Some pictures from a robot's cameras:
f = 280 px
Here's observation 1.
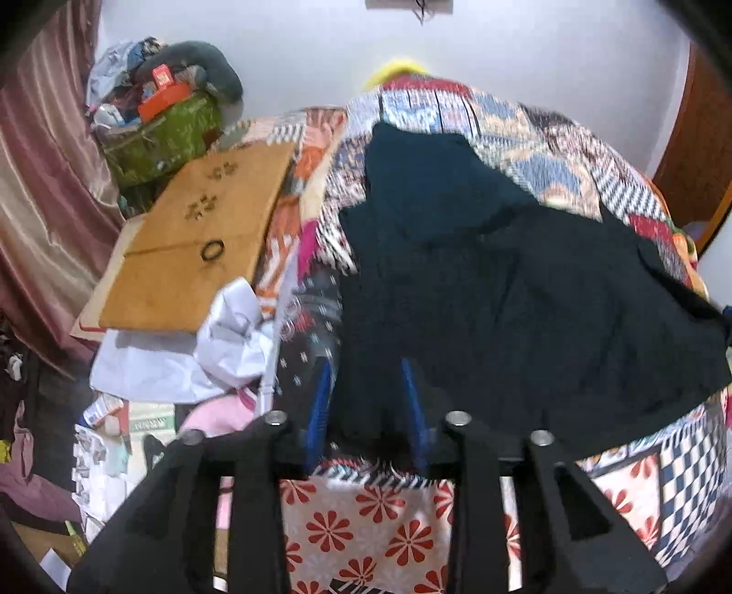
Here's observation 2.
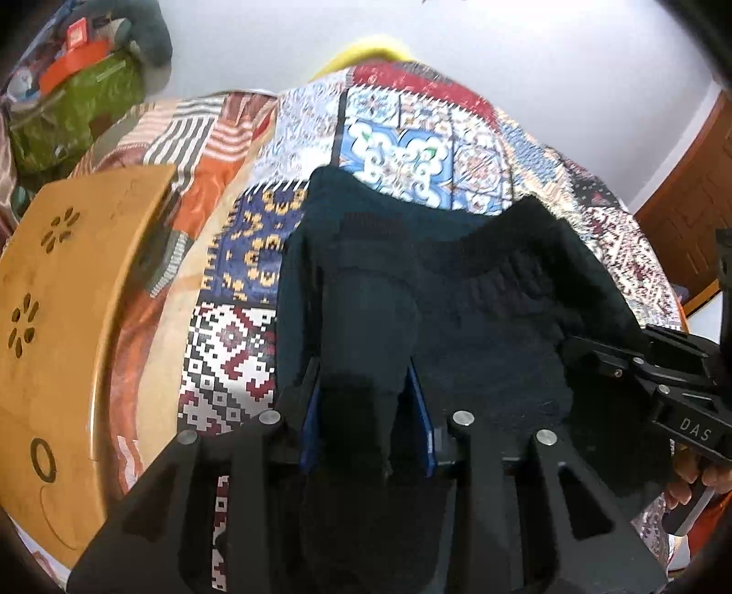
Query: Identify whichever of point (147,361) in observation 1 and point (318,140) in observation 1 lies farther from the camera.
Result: point (318,140) in observation 1
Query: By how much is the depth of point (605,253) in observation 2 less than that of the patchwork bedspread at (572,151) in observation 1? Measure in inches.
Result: 5.7 inches
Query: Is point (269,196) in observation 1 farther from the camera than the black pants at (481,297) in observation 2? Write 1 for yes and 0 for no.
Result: 1
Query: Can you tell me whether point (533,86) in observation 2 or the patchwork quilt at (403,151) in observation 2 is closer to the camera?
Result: the patchwork quilt at (403,151) in observation 2
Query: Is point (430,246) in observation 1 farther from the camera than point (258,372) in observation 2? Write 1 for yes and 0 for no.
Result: 1
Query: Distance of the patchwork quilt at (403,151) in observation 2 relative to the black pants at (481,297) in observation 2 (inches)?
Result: 7.8 inches
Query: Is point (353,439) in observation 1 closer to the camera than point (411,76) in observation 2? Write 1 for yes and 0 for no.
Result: 1
